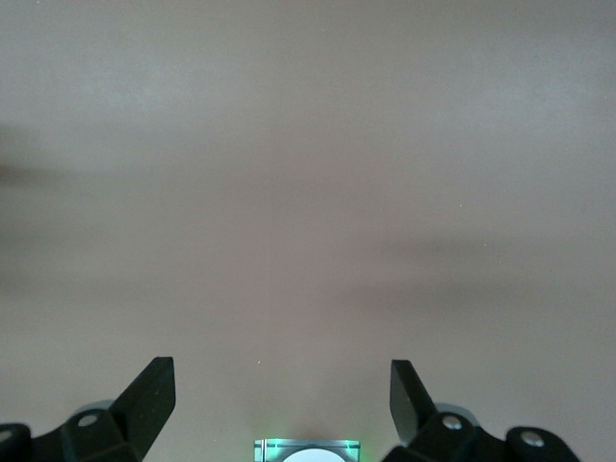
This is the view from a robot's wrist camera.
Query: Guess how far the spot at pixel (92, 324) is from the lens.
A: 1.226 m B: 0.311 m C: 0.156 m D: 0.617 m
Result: D
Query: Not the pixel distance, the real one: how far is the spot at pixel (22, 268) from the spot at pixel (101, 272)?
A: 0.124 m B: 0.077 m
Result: A
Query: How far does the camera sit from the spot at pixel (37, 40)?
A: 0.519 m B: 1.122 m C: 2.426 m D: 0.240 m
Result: A
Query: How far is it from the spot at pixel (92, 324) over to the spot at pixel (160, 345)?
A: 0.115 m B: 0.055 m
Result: A
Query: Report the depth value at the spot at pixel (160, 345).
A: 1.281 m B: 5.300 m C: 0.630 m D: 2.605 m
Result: C
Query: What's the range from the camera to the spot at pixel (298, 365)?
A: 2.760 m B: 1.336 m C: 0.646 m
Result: C
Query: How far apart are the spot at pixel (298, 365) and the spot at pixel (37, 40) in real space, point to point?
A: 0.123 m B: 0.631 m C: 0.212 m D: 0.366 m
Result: B
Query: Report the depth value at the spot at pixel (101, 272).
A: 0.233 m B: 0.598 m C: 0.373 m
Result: B
